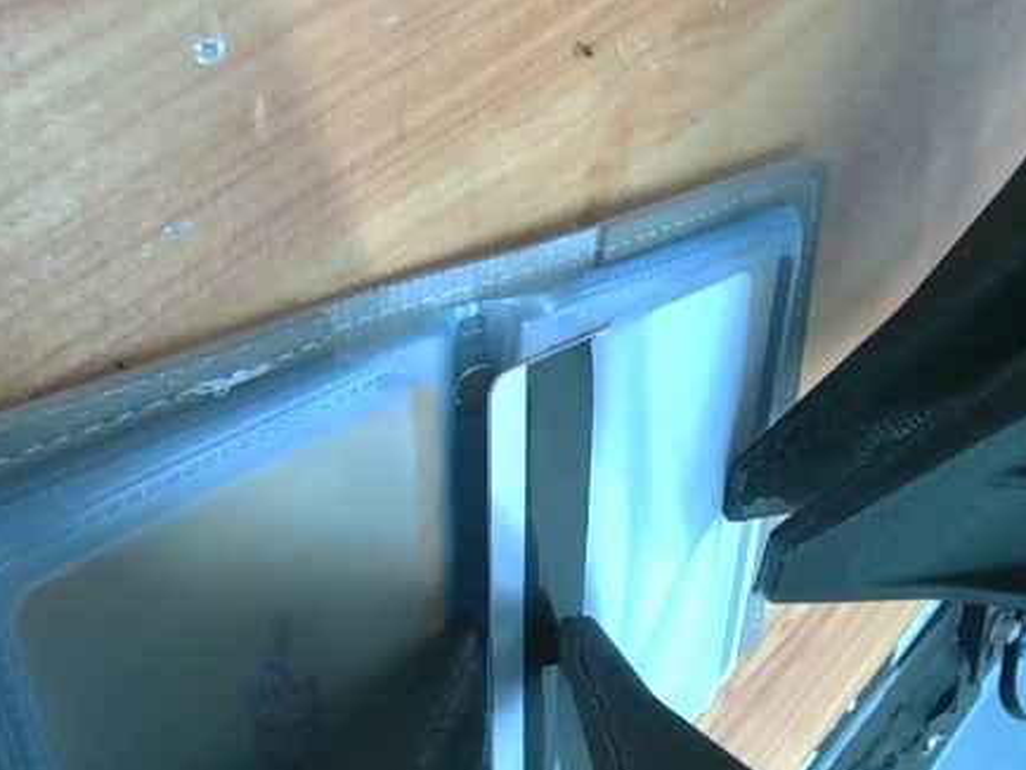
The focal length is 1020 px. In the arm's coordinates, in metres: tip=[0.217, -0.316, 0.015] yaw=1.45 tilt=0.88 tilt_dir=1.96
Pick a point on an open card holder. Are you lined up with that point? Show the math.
Open card holder: pixel (258, 539)
Where the gripper would land, going straight down: (514, 624)
Gap right in the picture ~ -0.040 m
Gap up in the picture ~ 0.031 m
Picture right, in the arm's axes = (cos(yaw), sin(yaw)) = (cos(1.45), sin(1.45)) = (0.121, 0.993)
Picture up, in the arm's axes = (-sin(yaw), cos(yaw)) = (-0.993, 0.121)
Move = gap right * picture right + gap up * picture up = -0.040 * (0.121, 0.993) + 0.031 * (-0.993, 0.121) = (-0.036, -0.036) m
Target = tip + move = (0.217, -0.316) + (-0.036, -0.036) = (0.181, -0.352) m
Length of the move = sqrt((-0.036)**2 + (-0.036)**2) = 0.051 m
Lined up (within 0.02 m)? 0.051 >= 0.02, so no
